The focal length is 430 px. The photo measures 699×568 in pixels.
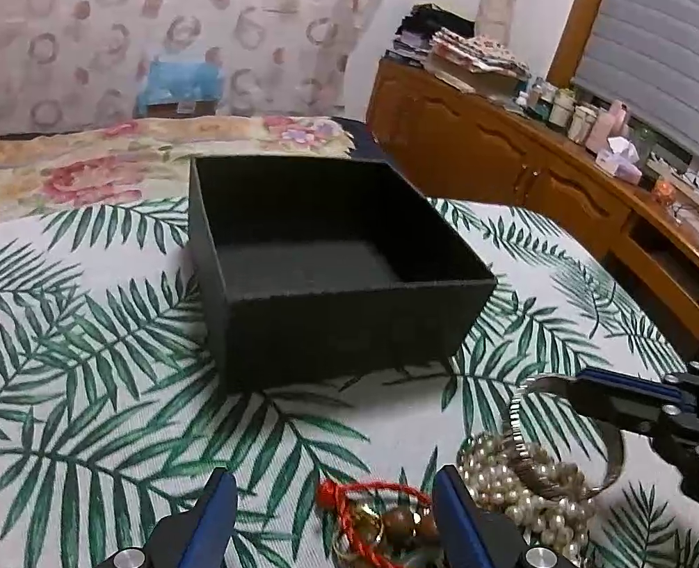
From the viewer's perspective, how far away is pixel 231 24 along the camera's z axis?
1.671m

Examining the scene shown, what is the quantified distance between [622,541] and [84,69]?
7.077ft

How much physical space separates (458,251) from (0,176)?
118.3 cm

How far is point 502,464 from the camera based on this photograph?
0.169 metres

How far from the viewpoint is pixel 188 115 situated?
164.2 centimetres

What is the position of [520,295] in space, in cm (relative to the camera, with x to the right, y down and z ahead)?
(12.9, 0.5, 30.7)

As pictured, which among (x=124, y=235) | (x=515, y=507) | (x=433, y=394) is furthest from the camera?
(x=124, y=235)

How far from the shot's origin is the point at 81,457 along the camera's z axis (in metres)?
0.136

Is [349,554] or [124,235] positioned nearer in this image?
[349,554]

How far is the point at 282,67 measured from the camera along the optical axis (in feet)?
6.165

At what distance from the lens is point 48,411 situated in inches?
5.75

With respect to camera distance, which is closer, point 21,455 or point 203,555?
point 203,555

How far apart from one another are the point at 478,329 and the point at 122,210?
0.256 meters

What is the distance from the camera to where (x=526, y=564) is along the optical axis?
0.060m

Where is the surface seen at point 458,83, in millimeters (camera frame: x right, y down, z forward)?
(457, -873, 1645)

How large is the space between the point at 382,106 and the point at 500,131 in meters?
0.833

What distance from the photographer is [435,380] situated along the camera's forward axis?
217 millimetres

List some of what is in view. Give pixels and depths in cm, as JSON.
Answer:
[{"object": "bed", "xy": [94, 159], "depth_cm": 96.8}, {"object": "pearls", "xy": [518, 493], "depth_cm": 15.5}, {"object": "open black box", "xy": [329, 256], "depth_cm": 27.6}, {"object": "wooden sideboard", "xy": [581, 186], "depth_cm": 120.0}]
